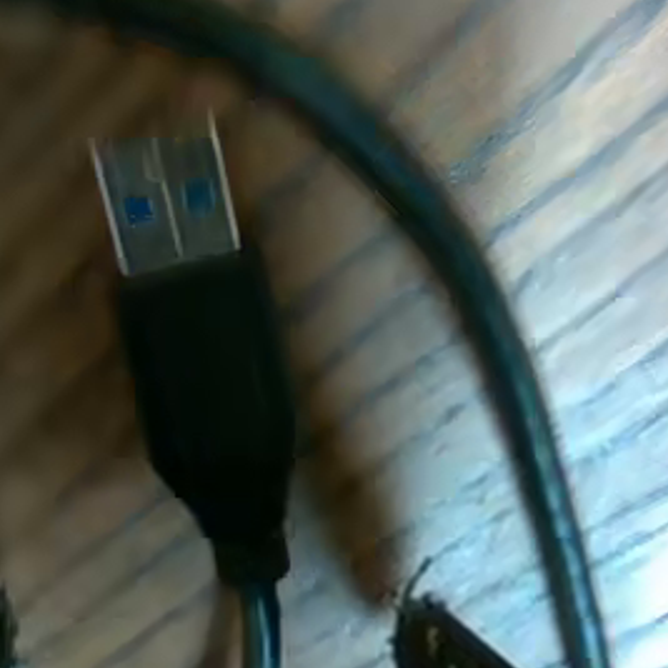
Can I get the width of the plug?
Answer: 16 mm.
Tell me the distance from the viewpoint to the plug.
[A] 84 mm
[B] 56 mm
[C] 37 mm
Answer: A
